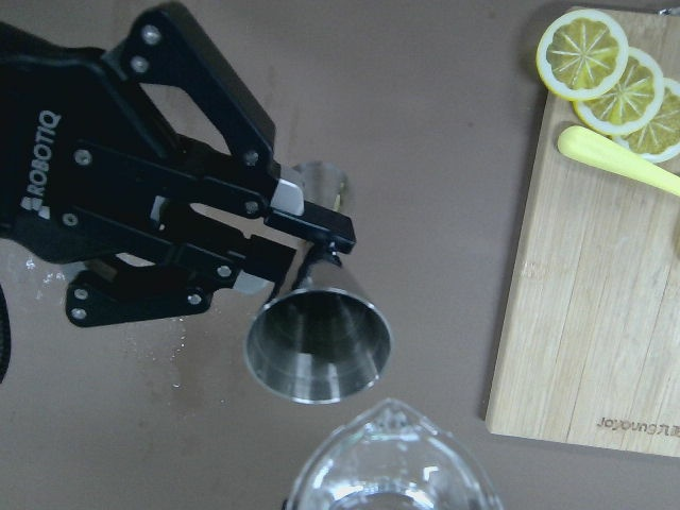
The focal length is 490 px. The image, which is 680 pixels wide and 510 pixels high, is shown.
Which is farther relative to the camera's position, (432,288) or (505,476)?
(505,476)

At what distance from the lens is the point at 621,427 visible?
401 millimetres

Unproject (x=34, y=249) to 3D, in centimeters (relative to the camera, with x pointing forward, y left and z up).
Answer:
(22.5, 14.1, 0.2)

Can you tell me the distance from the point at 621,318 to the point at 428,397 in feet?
0.543

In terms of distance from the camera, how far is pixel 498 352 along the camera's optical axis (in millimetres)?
404

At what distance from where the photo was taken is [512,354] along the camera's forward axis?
393 millimetres

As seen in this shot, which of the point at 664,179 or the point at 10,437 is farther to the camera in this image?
the point at 10,437

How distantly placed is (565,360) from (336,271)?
0.885ft

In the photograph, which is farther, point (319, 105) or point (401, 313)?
point (401, 313)

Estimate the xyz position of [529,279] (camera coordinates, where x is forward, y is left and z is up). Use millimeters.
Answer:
(378, -145, -20)

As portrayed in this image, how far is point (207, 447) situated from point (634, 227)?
0.402m

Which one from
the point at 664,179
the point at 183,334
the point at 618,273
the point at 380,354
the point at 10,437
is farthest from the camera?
the point at 10,437

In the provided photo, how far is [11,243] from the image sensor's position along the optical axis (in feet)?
1.364

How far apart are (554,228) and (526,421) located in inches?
6.36

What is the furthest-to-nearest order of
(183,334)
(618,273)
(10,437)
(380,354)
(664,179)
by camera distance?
(10,437) → (183,334) → (618,273) → (664,179) → (380,354)

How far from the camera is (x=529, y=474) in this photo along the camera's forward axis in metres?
0.435

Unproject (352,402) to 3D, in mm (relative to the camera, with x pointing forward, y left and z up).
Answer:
(429, -10, -130)

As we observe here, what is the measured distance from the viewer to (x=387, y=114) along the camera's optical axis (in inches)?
14.64

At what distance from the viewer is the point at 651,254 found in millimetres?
367

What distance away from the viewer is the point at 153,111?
8.10 inches

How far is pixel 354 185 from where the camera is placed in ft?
1.266

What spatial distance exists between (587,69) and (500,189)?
99 mm

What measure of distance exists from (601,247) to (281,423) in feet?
0.993
